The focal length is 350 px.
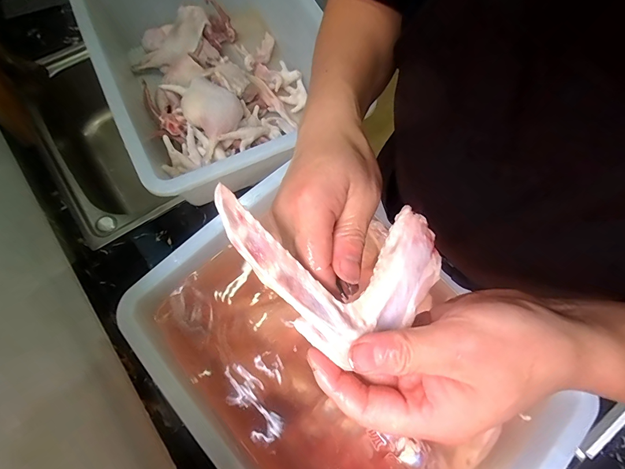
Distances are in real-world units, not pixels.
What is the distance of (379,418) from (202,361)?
0.36 metres

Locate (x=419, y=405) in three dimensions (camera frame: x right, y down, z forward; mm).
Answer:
(54, 86, 178)

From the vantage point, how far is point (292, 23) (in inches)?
32.70

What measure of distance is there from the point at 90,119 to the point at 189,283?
2.093ft

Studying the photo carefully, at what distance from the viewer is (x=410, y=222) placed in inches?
8.59

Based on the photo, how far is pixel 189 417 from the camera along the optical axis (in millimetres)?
467

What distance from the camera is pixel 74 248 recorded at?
1.948 ft

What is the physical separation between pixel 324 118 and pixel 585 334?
197mm

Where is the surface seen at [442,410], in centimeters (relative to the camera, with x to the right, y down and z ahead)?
(6.3, 8.6, 17.3)

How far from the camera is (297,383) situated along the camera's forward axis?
0.49 m

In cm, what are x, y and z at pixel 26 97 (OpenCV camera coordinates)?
(-59.5, -28.6, 73.7)

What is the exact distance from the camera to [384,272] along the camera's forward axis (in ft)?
0.70

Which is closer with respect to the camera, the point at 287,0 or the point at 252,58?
the point at 252,58

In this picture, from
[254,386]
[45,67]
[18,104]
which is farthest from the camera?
[45,67]

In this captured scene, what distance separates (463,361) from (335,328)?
0.217ft

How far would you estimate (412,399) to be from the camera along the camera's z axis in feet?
0.60

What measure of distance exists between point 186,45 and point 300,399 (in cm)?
66.4

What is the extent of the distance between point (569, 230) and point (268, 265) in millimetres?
214

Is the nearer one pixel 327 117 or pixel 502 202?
pixel 327 117

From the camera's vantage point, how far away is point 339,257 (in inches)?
8.45

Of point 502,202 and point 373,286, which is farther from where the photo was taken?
point 502,202

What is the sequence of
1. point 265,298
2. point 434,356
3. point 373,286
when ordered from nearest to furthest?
point 434,356, point 373,286, point 265,298

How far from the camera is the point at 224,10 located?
2.371ft
